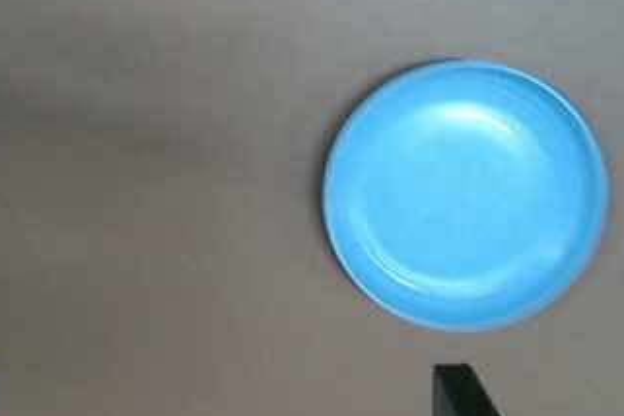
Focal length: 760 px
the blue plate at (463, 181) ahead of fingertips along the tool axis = 15.1 inches
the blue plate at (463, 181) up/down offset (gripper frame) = down by 1.7 inches
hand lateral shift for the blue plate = right by 6.4 inches
